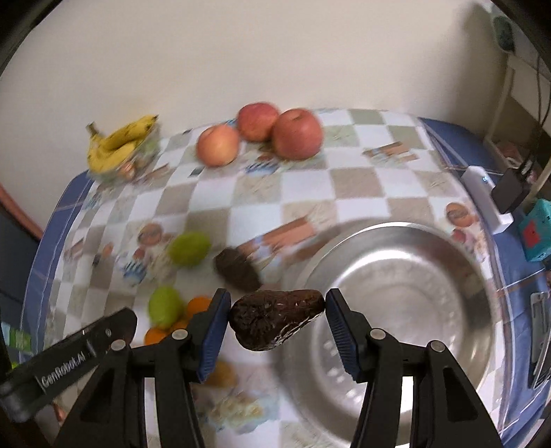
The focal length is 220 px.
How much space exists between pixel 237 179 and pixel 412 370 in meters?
0.296

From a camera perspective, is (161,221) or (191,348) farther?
(161,221)

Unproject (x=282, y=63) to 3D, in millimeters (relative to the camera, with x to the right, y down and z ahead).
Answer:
(13, -300, 320)

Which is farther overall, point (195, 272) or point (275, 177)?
point (275, 177)

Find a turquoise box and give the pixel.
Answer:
(538, 236)

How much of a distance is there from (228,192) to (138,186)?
21.2 centimetres

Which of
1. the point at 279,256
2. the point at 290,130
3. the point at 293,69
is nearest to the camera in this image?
the point at 279,256

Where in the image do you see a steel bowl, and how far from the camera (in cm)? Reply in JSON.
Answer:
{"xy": [434, 242], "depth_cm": 18.7}

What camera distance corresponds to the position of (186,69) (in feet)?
1.042

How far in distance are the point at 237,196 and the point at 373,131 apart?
0.872 feet

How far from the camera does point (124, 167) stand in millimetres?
346

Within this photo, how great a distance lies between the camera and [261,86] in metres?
0.361

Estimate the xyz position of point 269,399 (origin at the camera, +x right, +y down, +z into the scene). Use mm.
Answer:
(-6, 163, 152)

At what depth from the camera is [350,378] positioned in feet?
0.501

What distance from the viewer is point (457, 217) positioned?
0.210 m

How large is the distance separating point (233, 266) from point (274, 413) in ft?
0.506

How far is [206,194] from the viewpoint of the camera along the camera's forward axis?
0.296 meters

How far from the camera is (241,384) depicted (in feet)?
0.536

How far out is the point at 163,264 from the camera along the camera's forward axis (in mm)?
252
